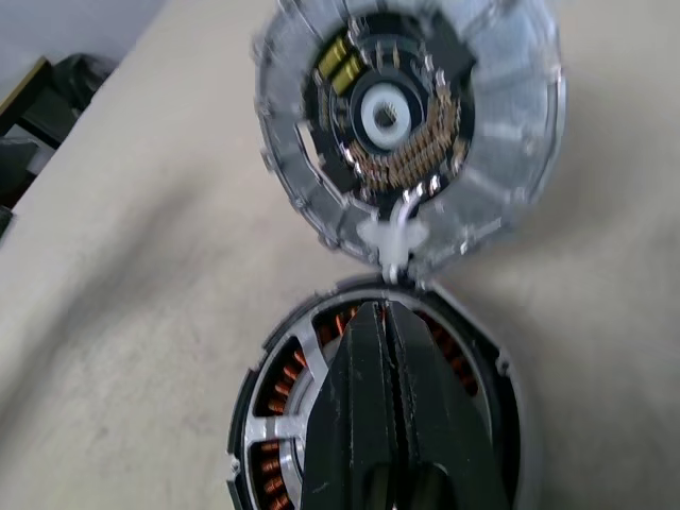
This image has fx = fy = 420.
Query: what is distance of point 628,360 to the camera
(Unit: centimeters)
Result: 10.3 centimeters
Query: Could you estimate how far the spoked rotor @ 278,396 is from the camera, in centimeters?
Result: 12.0 centimeters
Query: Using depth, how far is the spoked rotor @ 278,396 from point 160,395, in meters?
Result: 0.105 meters
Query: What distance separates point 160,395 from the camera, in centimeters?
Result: 19.7 centimeters
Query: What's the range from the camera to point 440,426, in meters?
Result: 0.063 meters
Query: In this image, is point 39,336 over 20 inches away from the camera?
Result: nope
